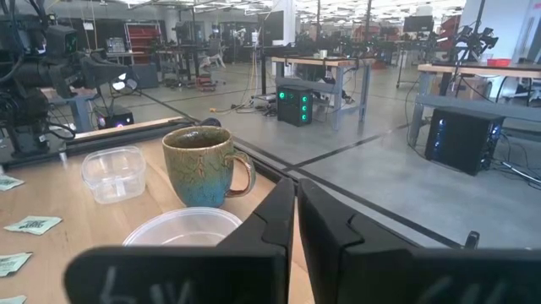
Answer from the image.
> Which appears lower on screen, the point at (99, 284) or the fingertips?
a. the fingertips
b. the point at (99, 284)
b. the point at (99, 284)
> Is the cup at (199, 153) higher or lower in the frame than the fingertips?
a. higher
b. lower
a. higher
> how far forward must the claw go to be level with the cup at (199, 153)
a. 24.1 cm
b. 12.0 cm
a. 24.1 cm
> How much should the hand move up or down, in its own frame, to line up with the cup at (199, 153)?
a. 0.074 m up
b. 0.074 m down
b. 0.074 m down
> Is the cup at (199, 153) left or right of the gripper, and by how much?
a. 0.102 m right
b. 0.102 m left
b. 0.102 m left
